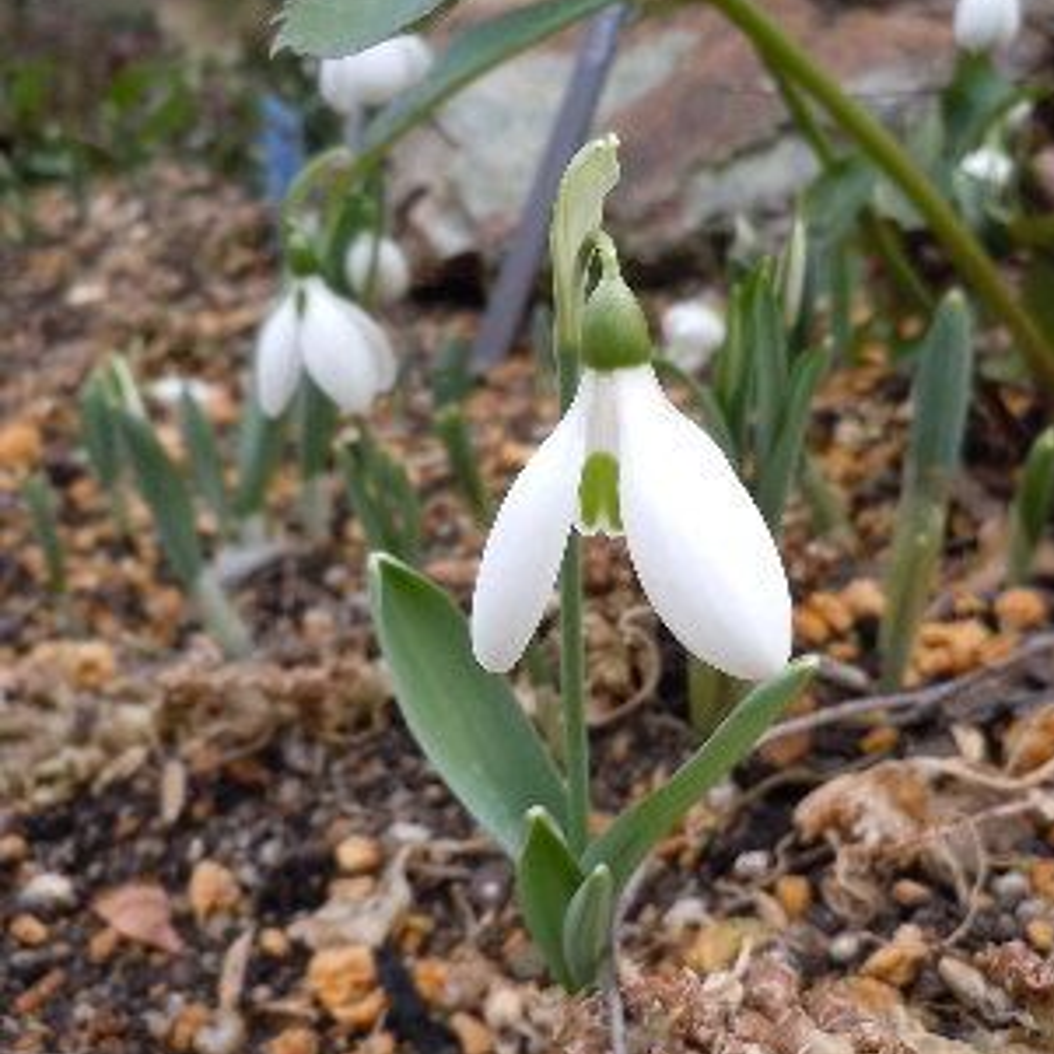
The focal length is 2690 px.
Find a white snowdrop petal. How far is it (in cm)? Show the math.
Location: (698, 537)
Edge pixels: (625, 372), (761, 677)
Apparent size = sqrt((761 - 625)^2 + (677 - 372)^2) = 334 px
True size ≈ 2.5 cm
Depth = focal length * true size / apparent size = 2690 * 2.5 / 334 = 20.1 cm
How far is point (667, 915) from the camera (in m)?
0.276
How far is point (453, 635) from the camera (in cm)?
25.1
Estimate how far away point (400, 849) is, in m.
0.299
